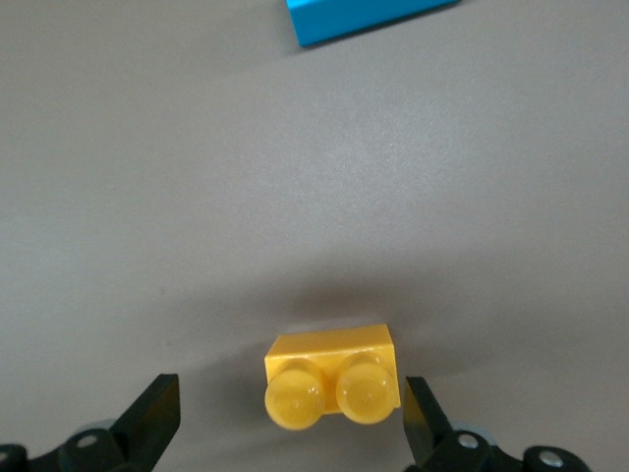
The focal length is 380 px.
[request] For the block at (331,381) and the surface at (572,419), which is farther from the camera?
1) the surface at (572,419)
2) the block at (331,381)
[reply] 1) the surface at (572,419)
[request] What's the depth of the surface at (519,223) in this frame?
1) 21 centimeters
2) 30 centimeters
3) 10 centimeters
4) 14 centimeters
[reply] 1) 21 centimeters
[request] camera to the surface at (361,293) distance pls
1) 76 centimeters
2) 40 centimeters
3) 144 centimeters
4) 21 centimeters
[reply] 4) 21 centimeters
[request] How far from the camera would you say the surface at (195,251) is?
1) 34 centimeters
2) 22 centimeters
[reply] 2) 22 centimeters
